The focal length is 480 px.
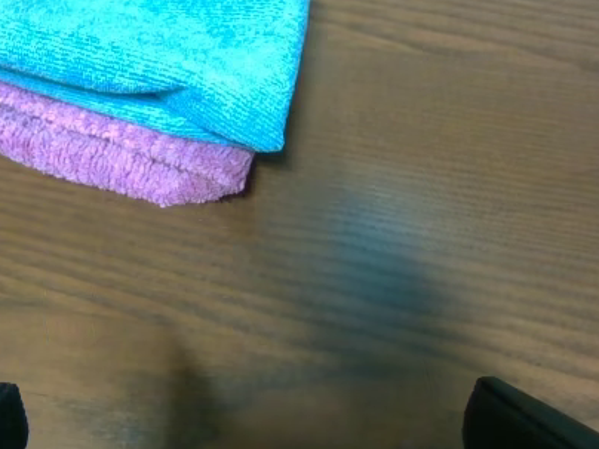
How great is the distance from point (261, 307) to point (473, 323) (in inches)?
3.35

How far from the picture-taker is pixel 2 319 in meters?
0.181

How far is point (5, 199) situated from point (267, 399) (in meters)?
0.151

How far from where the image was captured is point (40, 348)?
17.7 cm

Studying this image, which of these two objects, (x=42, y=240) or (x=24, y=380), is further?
(x=42, y=240)

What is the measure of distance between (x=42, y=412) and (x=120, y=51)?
0.140 meters

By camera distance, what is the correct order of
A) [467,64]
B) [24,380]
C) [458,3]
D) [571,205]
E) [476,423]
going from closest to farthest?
[476,423]
[24,380]
[571,205]
[467,64]
[458,3]

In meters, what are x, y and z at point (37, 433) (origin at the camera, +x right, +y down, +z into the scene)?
(-0.095, 0.076, 0.162)

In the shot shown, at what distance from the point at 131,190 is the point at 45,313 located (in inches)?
2.55

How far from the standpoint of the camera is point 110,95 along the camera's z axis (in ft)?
0.620

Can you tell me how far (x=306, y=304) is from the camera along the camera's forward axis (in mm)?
199

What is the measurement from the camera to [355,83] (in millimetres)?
267

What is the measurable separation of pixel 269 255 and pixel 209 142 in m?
0.054

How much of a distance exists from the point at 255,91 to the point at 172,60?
0.034 m

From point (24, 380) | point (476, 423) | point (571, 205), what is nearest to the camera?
point (476, 423)

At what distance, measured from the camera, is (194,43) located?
0.192 m

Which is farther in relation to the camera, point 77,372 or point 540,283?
point 540,283

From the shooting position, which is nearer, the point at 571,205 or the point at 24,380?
the point at 24,380

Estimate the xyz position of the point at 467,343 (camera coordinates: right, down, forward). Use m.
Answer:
(0.065, 0.047, 0.198)

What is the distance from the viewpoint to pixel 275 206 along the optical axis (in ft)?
0.728

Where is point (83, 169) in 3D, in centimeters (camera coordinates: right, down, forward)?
(-9.9, -2.5, 20.9)

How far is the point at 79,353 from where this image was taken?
0.585ft

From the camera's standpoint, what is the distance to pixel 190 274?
0.200 meters
